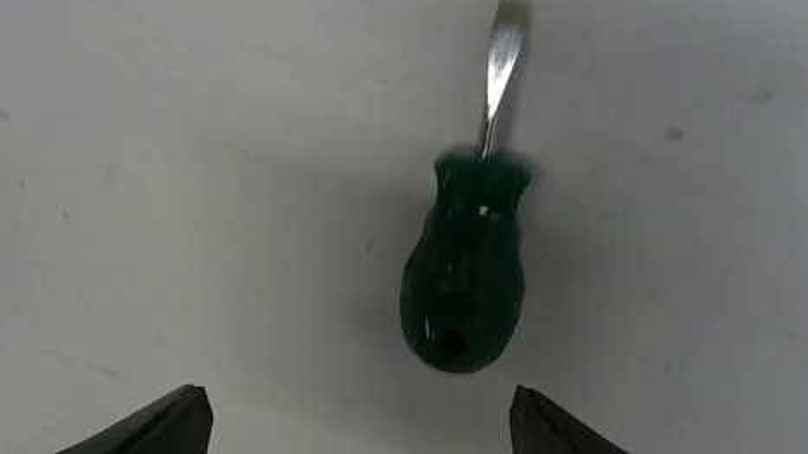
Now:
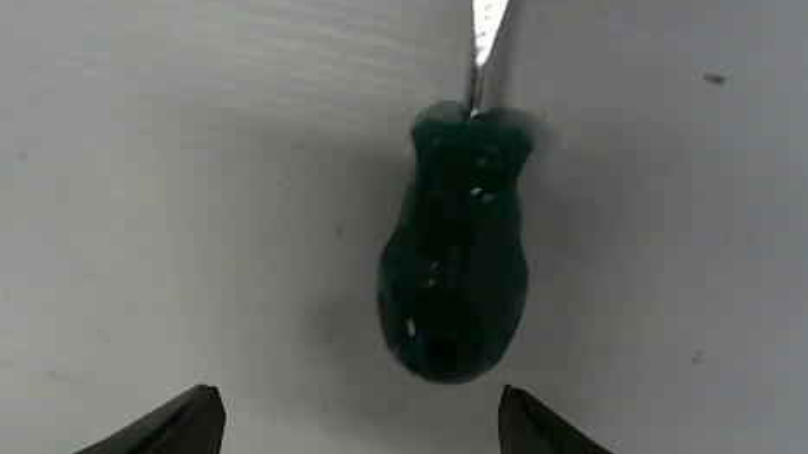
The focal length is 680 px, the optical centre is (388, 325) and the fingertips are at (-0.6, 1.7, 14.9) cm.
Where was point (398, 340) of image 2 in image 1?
[416, 335]
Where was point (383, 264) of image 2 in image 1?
[406, 273]
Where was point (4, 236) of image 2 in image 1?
[83, 245]
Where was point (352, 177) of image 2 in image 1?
[381, 203]
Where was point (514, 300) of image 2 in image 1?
[513, 304]
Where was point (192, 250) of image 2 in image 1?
[241, 262]
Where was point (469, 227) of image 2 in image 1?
[477, 240]
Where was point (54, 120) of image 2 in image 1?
[138, 149]
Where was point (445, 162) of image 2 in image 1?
[460, 188]
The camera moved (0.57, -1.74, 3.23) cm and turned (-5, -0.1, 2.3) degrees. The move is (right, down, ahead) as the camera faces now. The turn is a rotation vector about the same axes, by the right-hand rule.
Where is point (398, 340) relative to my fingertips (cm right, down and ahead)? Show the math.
In image 1: (416, 335)
Lens distortion: small
Corrected for the turn = (416, 335) rotated by (5, 0.1, -2.3) degrees = (416, 274)
Shift in y = 274 - 340 = -66 px
Pixels from centre = 274 - 325 = -51 px
Depth = (focal length * move down - pixels from centre * move ahead) / shift = (680 * (-1.74) - (-51) * 3.23) / (-66) = (-1183.2 - (-164.73)) / (-66) = -1018.47 / (-66) = 15.4 cm
Right of the camera = (x - centre x) * depth / focal length = (398 - 388) * 15.4 / 680 = 0.2 cm
Down from the camera = (y - centre y) * depth / focal length = (340 - 325) * 15.4 / 680 = 0.3 cm
Offset = (right, down, depth) - fingertips = (0.2, 0.3, 15.4) - (-0.6, 1.7, 14.9) = (0.8, -1.4, 0.5) cm
Is that point where the fingertips would close? maybe
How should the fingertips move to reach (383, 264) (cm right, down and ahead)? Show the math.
In image 1: (406, 273)
Lens distortion: small
Corrected for the turn = (406, 273) rotated by (5, 0.1, -2.3) degrees = (404, 212)
Shift in y = 212 - 264 = -52 px
Pixels from centre = 212 - 325 = -113 px
Depth = (focal length * move down - pixels from centre * move ahead) / shift = (680 * (-1.74) - (-113) * 3.23) / (-52) = (-1183.2 - (-364.99)) / (-52) = -818.21 / (-52) = 15.7 cm
Right of the camera = (x - centre x) * depth / focal length = (383 - 388) * 15.7 / 680 = -0.1 cm
Down from the camera = (y - centre y) * depth / focal length = (264 - 325) * 15.7 / 680 = -1.4 cm
Offset = (right, down, depth) - fingertips = (-0.1, -1.4, 15.7) - (-0.6, 1.7, 14.9) = (0.5, -3.1, 0.8) cm
Is that point where the fingertips would close? no
